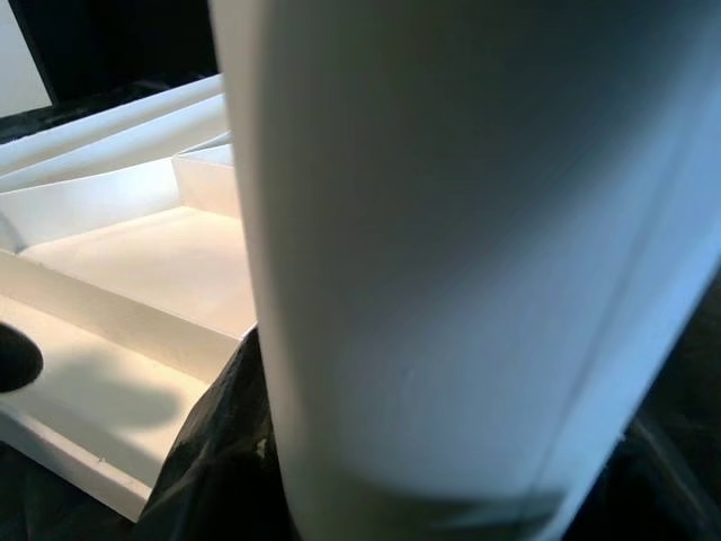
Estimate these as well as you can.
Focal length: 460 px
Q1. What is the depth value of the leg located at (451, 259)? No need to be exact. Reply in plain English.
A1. Maybe 0.05 m.

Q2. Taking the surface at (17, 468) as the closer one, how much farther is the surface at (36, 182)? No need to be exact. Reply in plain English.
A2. 0.14 m.

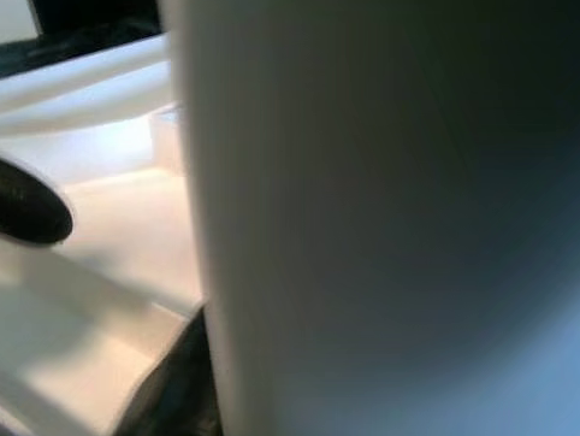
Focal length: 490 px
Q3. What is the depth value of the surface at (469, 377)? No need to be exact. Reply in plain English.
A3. Maybe 0.05 m.

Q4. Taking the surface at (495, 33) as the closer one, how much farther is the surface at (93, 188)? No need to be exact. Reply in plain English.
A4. 0.22 m.

